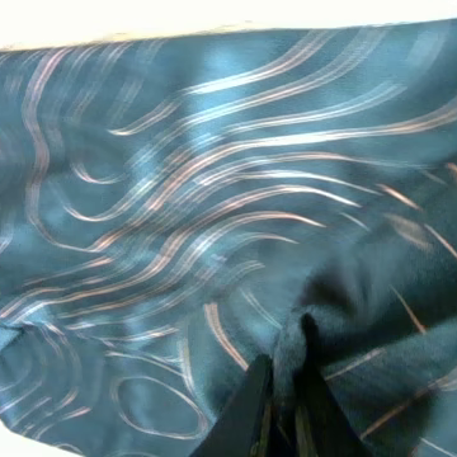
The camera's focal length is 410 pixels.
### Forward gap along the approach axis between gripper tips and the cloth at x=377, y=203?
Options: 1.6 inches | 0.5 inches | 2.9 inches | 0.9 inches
1.6 inches

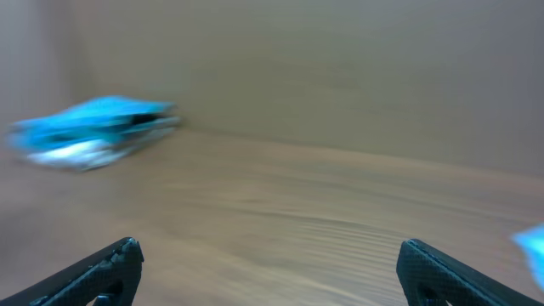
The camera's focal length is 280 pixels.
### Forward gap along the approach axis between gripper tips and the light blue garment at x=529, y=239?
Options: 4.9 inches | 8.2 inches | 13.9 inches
8.2 inches

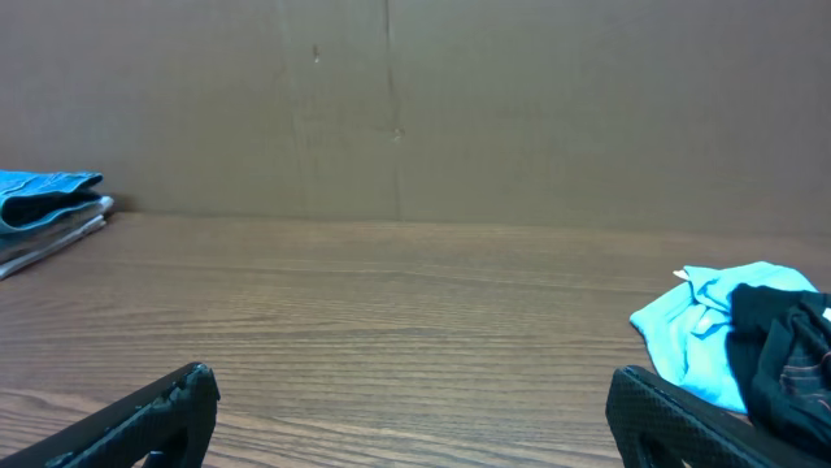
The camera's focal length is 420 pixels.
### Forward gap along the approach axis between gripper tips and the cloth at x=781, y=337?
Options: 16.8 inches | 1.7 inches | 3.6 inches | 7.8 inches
7.8 inches

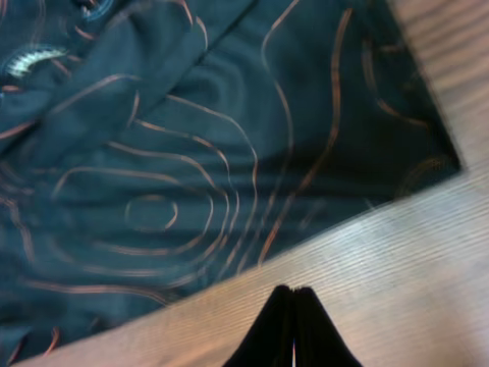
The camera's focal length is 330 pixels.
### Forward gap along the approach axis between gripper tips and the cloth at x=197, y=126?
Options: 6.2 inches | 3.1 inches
3.1 inches

